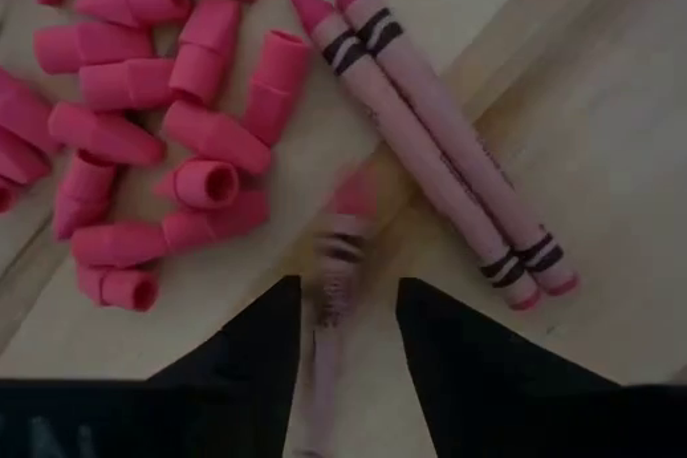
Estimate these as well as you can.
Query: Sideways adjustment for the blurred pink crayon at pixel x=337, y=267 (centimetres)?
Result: left by 0.5 centimeters
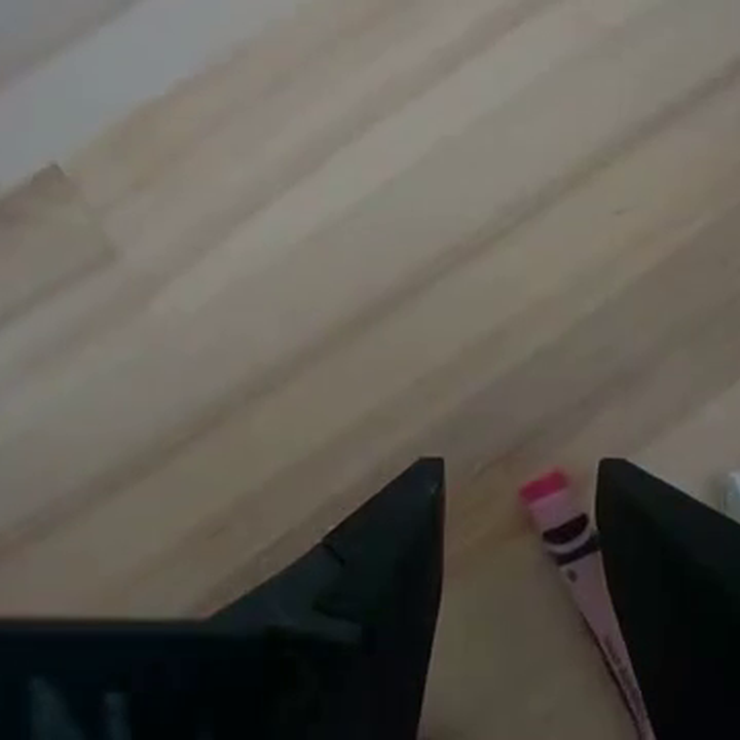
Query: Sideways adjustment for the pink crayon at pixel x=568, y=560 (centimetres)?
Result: right by 0.8 centimeters
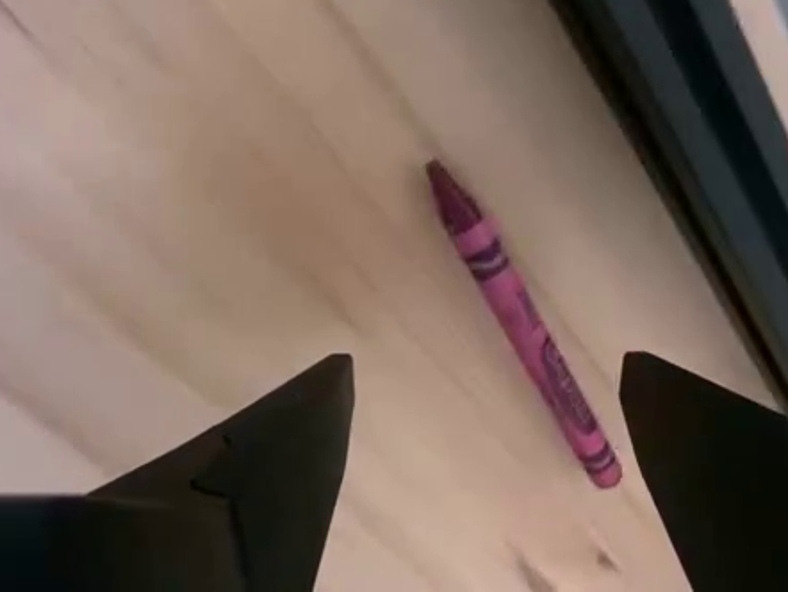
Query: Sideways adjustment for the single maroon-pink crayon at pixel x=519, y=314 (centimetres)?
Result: right by 0.5 centimeters
